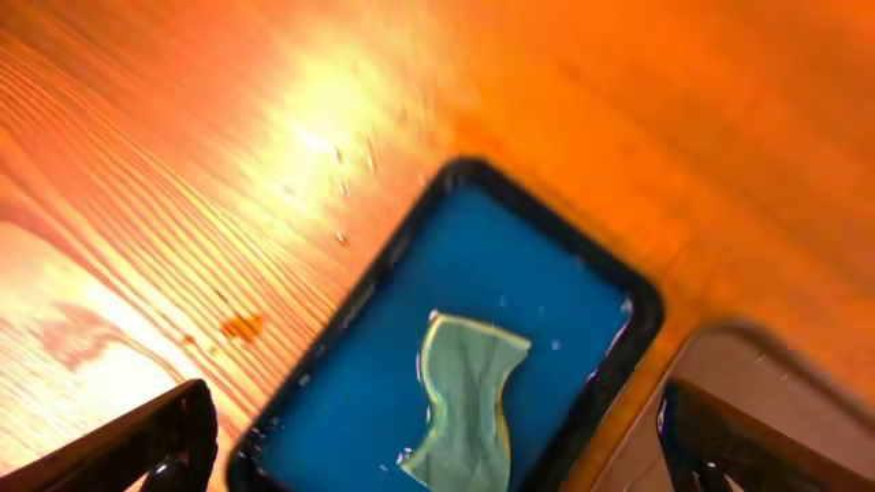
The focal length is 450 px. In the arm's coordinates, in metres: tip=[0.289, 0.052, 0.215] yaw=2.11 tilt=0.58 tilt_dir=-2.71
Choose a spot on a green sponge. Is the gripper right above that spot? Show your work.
Green sponge: pixel (465, 397)
Going straight down, the gripper lands at: (413, 329)
Offset right in the picture ≈ 0.034 m
Offset up in the picture ≈ -0.042 m
Picture right, in the arm's axes = (cos(yaw), sin(yaw)) = (cos(2.11), sin(2.11)) = (-0.513, 0.858)
Picture up, in the arm's axes = (-sin(yaw), cos(yaw)) = (-0.858, -0.513)
Move = offset right × picture right + offset up × picture up = 0.034 × (-0.513, 0.858) + (-0.042) × (-0.858, -0.513) = (0.019, 0.051) m
New position = tip + move = (0.289, 0.052) + (0.019, 0.051) = (0.308, 0.103) m
Distance to move = √(0.019² + 0.051²) = 0.054 m
Lined up (within 0.02 m)? 0.054 ≥ 0.02, so no
